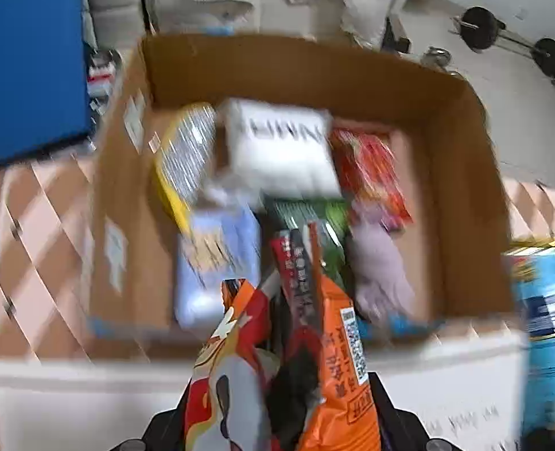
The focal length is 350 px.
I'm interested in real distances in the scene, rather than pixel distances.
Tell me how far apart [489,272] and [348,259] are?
0.442 ft

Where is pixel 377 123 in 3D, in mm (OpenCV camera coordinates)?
(115, -121, 389)

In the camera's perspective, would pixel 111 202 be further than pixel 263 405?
Yes

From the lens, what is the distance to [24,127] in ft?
1.86

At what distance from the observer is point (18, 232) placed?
0.29 meters

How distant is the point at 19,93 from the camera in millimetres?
542

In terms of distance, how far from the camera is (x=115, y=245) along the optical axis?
0.808ft

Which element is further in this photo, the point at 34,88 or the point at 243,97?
the point at 34,88

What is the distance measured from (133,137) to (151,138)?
0.05 metres

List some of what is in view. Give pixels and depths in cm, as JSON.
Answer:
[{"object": "orange snack bag", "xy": [338, 415], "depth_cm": 6.5}, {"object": "cardboard box", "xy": [470, 156], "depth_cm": 31.5}]

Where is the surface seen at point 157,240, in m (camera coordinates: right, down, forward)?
(-0.108, 0.011, 0.308)

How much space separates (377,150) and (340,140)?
0.04 m

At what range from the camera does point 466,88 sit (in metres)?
0.31

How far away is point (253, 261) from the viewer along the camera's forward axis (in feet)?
0.90

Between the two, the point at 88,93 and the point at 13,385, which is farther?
the point at 88,93

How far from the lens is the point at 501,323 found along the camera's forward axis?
0.35 metres

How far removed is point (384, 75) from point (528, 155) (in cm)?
165.2

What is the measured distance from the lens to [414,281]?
0.34 metres
